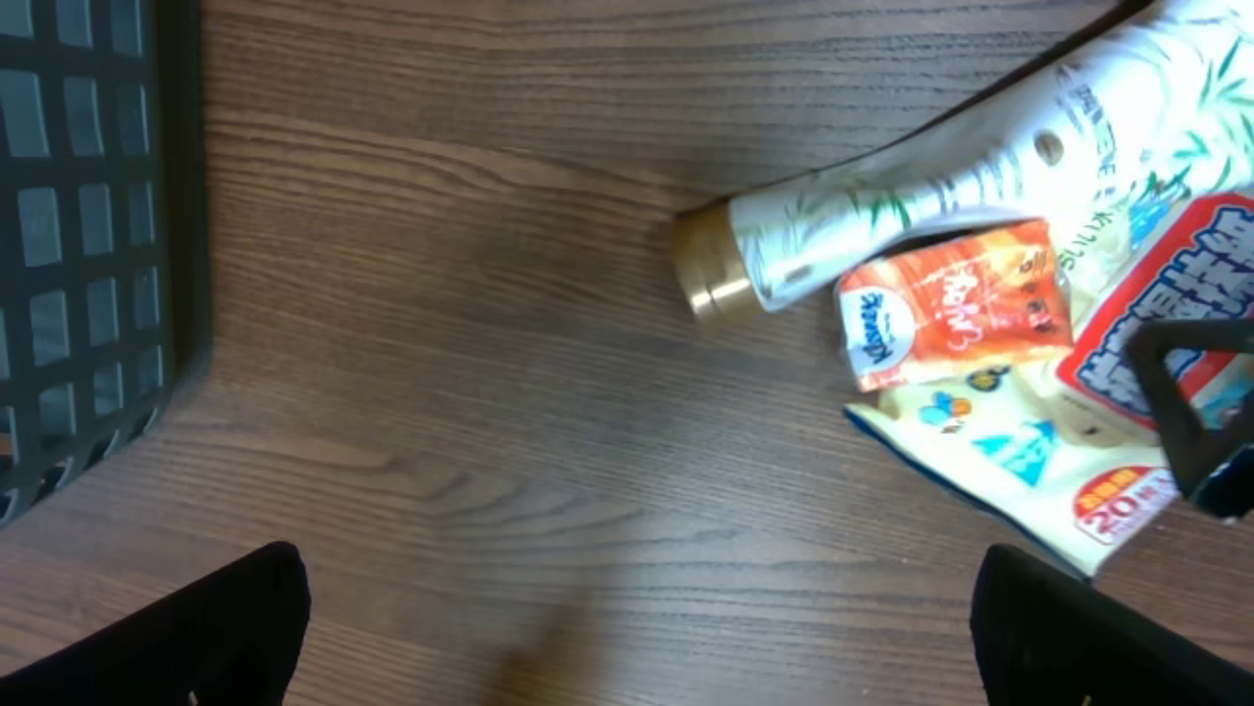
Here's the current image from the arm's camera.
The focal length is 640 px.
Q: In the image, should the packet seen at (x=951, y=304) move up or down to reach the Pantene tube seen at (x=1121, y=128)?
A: up
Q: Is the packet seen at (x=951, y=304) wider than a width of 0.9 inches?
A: yep
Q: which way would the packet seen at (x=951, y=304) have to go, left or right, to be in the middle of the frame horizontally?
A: left
